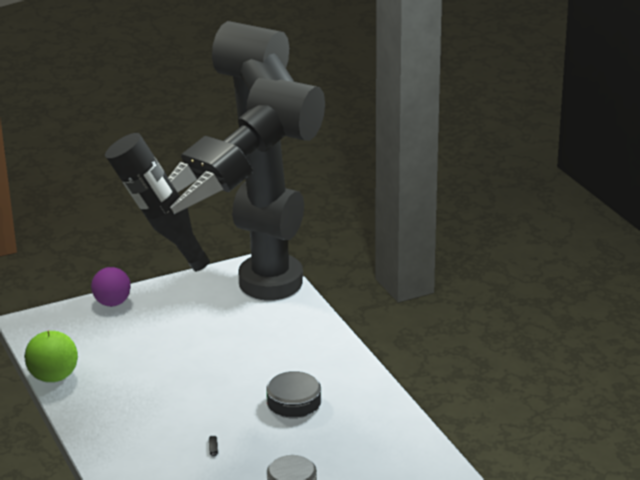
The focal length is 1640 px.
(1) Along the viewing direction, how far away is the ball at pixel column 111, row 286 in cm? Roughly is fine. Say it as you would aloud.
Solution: Two hundred seventy-five centimetres.
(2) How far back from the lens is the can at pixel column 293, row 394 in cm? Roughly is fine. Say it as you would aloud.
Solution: Two hundred fifty centimetres.
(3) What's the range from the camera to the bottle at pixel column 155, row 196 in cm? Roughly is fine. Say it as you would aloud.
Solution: Two hundred forty-one centimetres.
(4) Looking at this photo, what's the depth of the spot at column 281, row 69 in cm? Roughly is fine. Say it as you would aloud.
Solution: Two hundred fifty-three centimetres.
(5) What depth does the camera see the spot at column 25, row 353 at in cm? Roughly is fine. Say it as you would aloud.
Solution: Two hundred fifty-seven centimetres.
